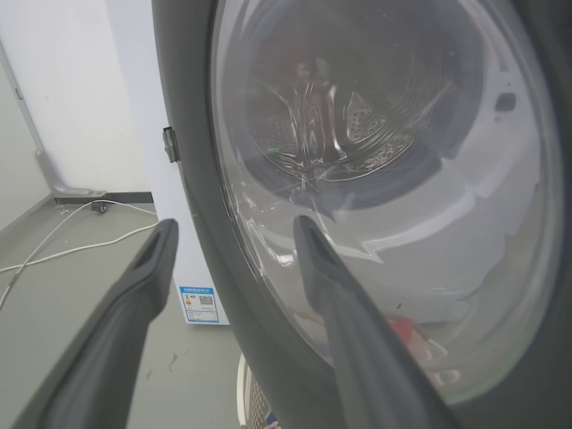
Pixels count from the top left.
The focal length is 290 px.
Check whether the distance from the camera to the surface at 61,171 is below 0.6 metres.
1. No
2. Yes
-> 1
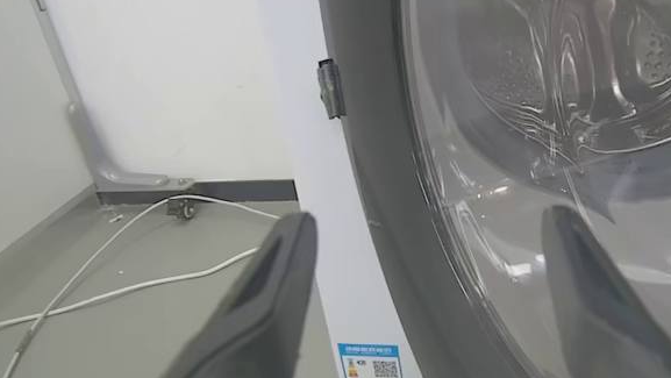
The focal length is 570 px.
Check whether the distance from the camera to the surface at 41,43 is below 0.6 metres.
1. No
2. Yes
-> 1
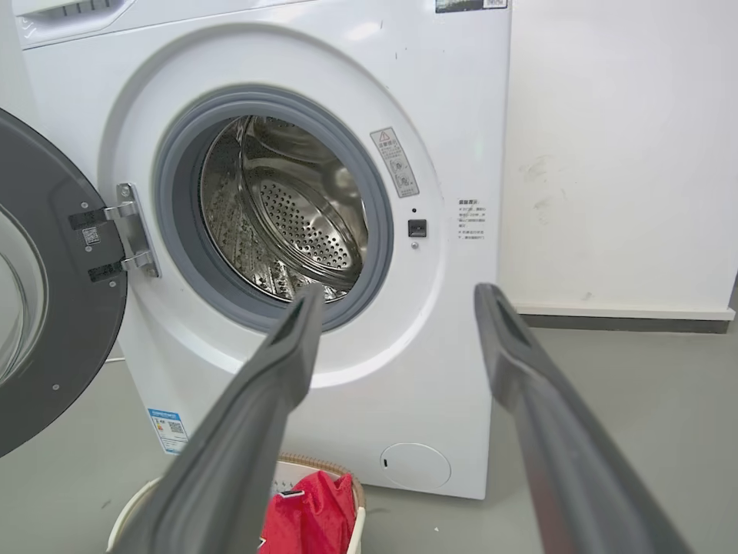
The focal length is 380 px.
Check whether the distance from the camera to the surface at 320,483 is below 0.3 metres.
1. Yes
2. No
-> 2
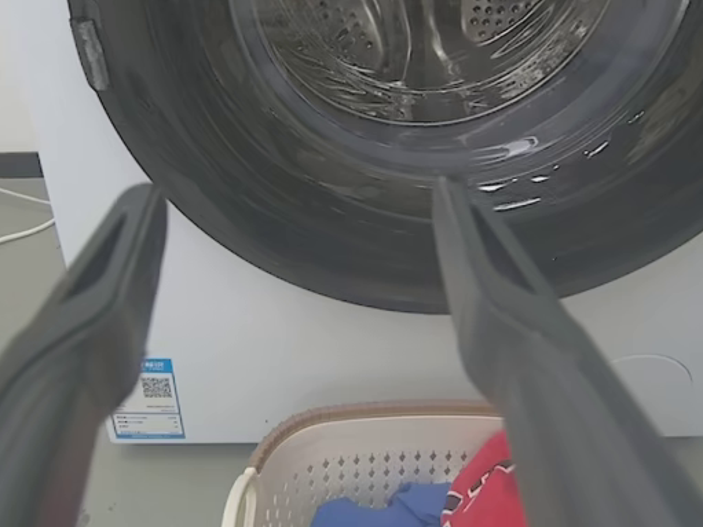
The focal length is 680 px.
Check whether the distance from the camera to the surface at 698,83 is below 0.25 metres.
1. Yes
2. No
-> 2
